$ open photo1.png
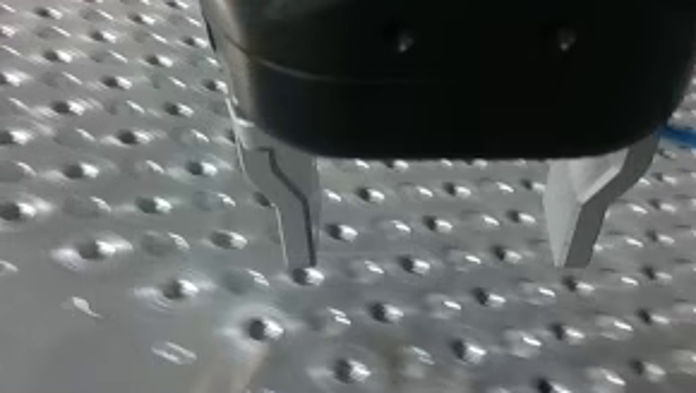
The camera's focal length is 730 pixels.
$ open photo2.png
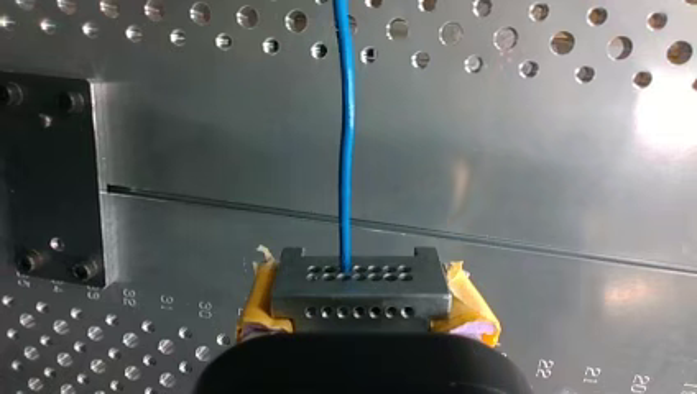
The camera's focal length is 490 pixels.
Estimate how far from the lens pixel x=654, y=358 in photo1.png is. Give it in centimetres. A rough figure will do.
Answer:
17 centimetres, roughly.
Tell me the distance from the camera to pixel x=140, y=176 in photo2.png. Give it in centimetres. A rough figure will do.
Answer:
It's roughly 23 centimetres from the lens.
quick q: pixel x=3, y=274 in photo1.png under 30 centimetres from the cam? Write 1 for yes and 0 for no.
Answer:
1
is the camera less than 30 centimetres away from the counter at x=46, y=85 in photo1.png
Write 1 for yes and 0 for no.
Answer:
1
